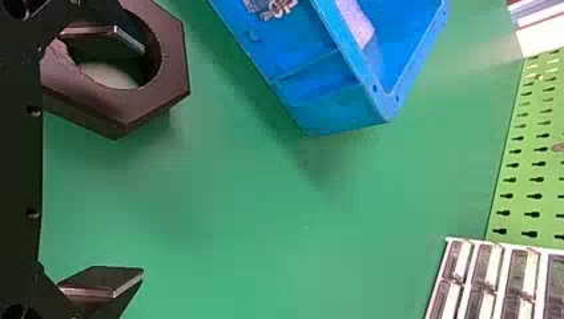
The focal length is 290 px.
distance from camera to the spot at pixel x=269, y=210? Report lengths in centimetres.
28.8 centimetres.
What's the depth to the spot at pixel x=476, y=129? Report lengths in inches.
25.9 inches.
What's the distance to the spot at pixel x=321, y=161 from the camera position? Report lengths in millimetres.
339 millimetres.
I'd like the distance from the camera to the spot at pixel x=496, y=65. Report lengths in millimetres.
785 millimetres.
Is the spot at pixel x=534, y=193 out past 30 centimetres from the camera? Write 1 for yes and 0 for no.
1
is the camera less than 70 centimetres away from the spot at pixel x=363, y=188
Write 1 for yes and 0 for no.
1
